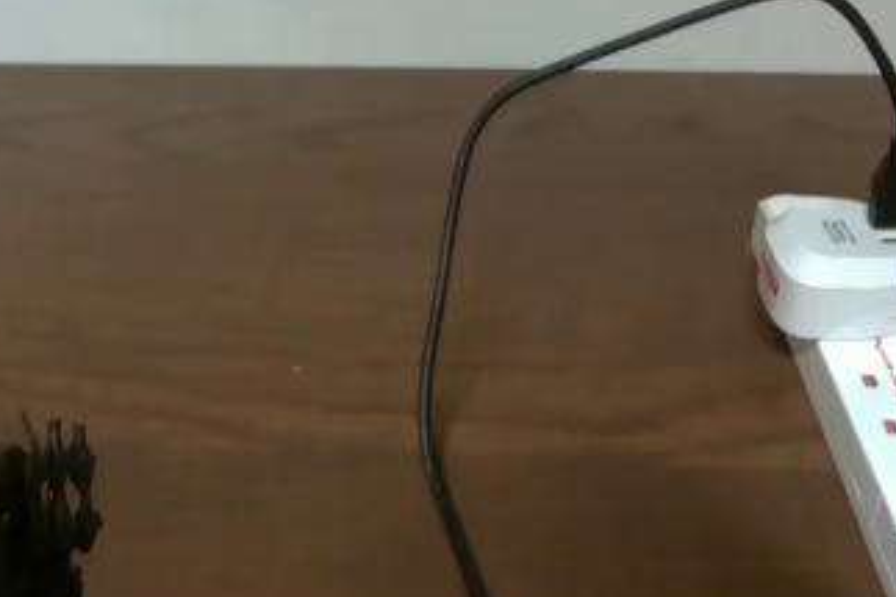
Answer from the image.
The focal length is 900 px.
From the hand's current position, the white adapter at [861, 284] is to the right.
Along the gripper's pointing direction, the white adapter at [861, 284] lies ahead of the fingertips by 8.3 inches.
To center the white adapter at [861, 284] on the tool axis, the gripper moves 5.4 inches to the right and 3.7 inches down.
